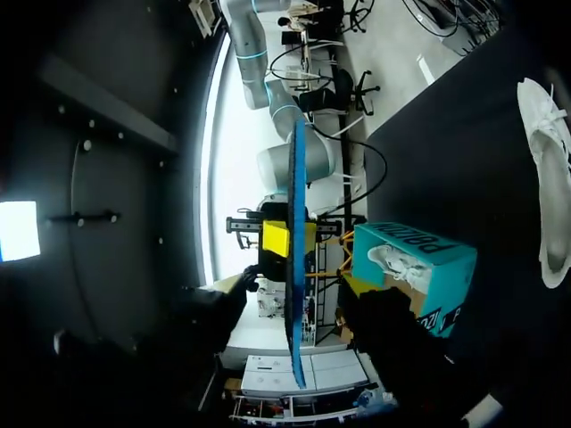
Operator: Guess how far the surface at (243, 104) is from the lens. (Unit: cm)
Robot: about 309.8 cm
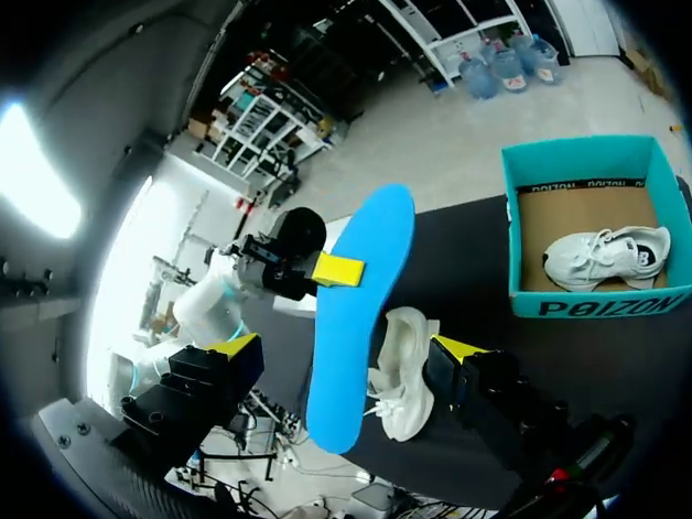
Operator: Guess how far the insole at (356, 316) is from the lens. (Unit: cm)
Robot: about 18.0 cm
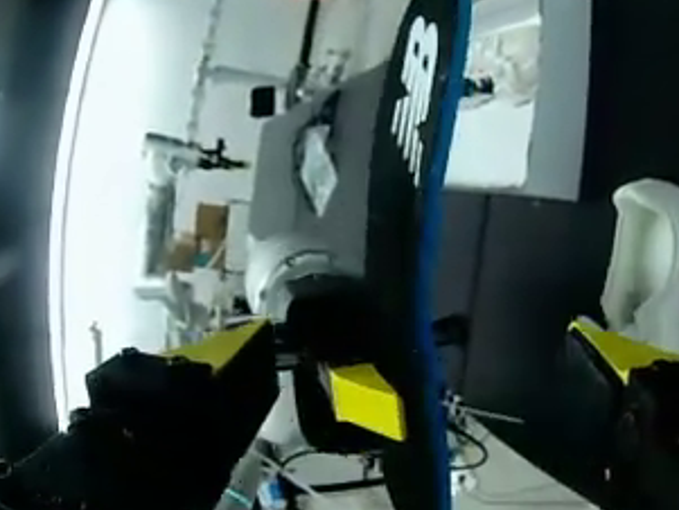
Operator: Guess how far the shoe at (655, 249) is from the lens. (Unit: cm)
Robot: about 39.1 cm
